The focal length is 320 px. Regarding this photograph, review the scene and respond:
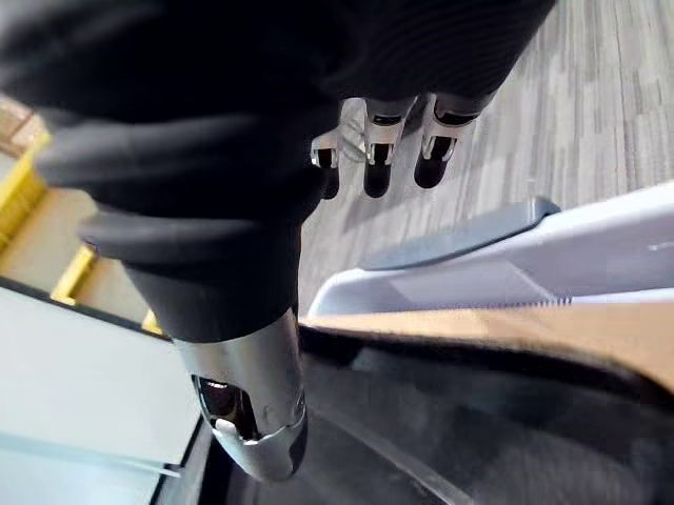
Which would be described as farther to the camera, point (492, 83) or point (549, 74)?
point (549, 74)

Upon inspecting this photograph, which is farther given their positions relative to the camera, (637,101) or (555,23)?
(555,23)

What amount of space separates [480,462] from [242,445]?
0.284 feet

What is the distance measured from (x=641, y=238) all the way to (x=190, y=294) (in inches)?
7.35

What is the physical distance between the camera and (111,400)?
1.581 meters

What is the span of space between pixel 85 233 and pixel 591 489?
144 millimetres

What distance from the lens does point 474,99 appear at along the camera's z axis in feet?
0.304

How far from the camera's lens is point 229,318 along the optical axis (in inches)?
2.52

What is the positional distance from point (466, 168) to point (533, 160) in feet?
0.704

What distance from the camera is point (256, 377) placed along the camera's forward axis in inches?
2.90

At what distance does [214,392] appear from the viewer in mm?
74

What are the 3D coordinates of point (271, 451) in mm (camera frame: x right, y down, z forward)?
(-16, 52, 88)

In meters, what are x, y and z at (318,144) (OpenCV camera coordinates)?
(-0.005, -0.055, 0.146)

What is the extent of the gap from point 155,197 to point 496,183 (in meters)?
1.015

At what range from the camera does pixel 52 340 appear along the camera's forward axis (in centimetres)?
140.8

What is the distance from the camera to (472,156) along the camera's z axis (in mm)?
1029

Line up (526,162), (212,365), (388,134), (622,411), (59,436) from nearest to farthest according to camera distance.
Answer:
(212,365)
(622,411)
(388,134)
(526,162)
(59,436)

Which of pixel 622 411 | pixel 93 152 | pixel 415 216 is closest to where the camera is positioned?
pixel 93 152

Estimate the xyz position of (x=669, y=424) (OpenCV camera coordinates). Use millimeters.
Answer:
(123, 59, 112)

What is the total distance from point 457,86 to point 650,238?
0.130 metres

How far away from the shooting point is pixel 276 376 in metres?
0.077

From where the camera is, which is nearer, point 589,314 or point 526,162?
point 589,314

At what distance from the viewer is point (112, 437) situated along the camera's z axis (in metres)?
1.592
